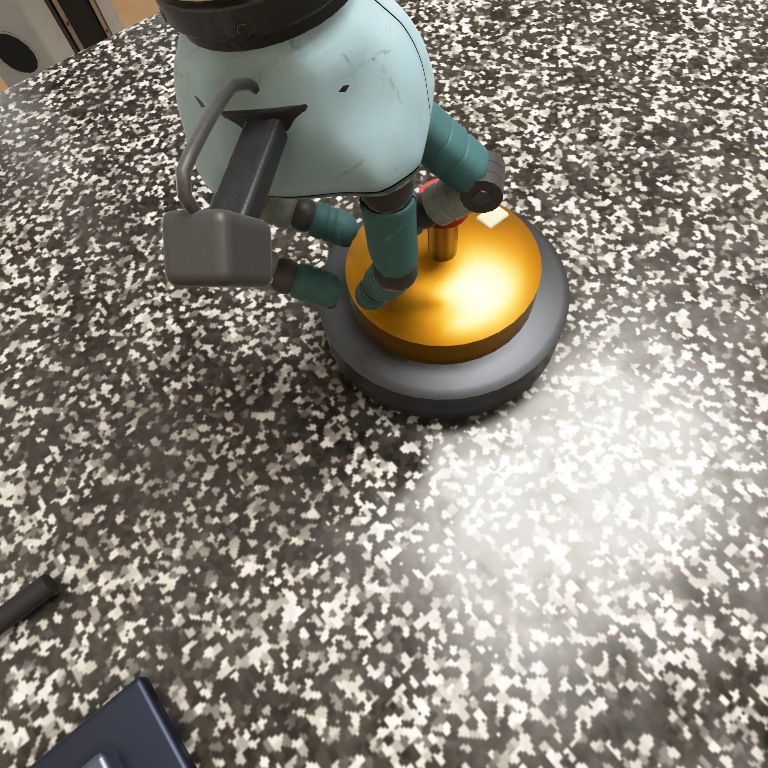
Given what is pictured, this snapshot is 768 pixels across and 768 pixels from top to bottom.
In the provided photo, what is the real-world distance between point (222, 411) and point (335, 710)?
173mm

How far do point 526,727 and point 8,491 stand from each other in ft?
1.007

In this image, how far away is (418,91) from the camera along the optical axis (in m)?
0.168

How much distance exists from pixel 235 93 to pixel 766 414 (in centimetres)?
31.3

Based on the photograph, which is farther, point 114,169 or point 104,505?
point 114,169

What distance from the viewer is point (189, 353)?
35.6 centimetres

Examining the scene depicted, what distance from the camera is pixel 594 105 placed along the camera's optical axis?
1.414 ft

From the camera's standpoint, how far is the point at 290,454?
0.319 meters

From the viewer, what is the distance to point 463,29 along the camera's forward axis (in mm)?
488

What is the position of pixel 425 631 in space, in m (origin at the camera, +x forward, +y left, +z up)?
(0.271, -0.020, -0.122)

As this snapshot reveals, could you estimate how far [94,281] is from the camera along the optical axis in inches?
15.32

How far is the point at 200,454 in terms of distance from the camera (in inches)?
12.72

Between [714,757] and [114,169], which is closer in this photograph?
[714,757]

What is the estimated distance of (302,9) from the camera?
0.138 metres

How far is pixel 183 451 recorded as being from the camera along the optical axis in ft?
1.066

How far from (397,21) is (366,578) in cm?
24.1

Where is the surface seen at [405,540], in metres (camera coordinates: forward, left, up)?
(0.292, -0.011, -0.083)

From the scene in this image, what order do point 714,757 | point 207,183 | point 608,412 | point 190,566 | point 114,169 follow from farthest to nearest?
point 114,169
point 608,412
point 190,566
point 714,757
point 207,183

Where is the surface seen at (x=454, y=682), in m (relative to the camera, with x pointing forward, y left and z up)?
(0.261, -0.033, -0.141)

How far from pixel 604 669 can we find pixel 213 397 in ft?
0.840

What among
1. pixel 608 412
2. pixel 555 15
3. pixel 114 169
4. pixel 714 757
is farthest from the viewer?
pixel 555 15

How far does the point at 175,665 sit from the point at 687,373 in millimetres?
320

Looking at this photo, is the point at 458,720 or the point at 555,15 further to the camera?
the point at 555,15
